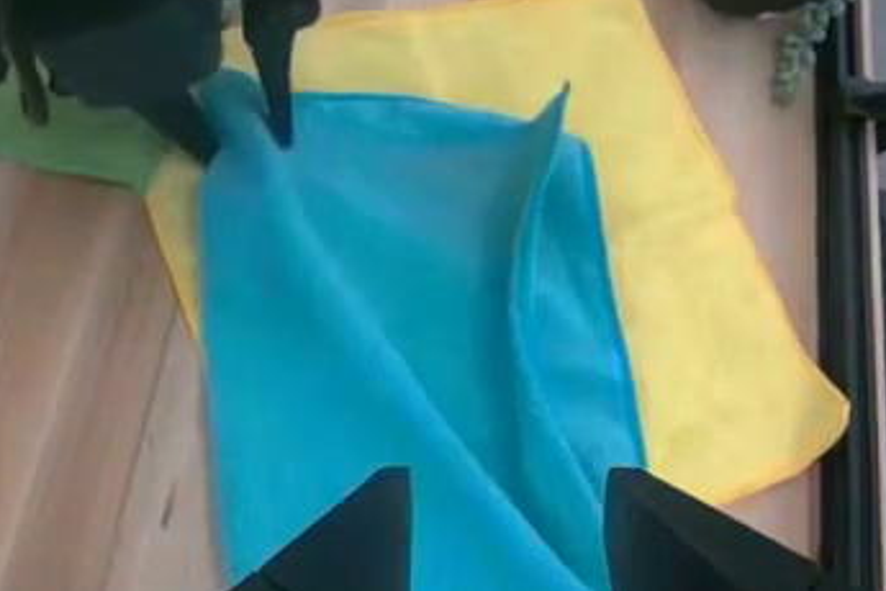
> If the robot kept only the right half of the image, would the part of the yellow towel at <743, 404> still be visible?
yes
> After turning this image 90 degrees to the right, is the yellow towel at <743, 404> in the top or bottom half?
bottom
